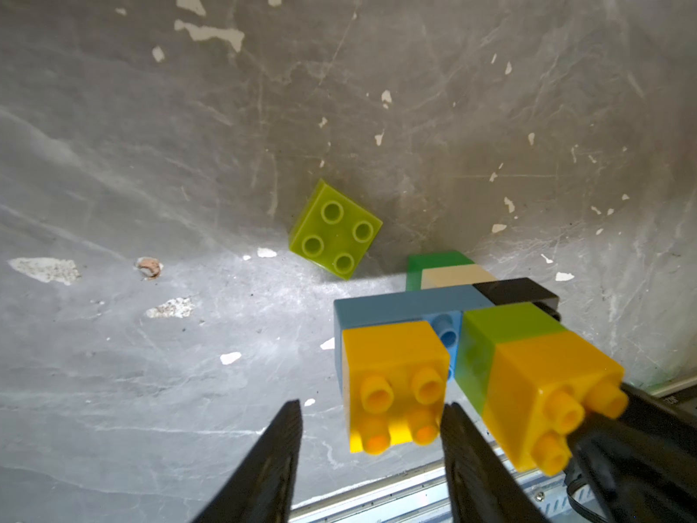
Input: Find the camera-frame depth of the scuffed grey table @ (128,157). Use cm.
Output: It's 12.3 centimetres away.
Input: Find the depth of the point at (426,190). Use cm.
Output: It's 15.2 centimetres away.
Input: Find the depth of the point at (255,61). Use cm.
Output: It's 11.9 centimetres away.
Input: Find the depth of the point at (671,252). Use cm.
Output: It's 20.9 centimetres away.
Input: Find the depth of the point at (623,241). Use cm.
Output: It's 19.4 centimetres away.
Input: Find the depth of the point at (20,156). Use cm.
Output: It's 11.6 centimetres away.
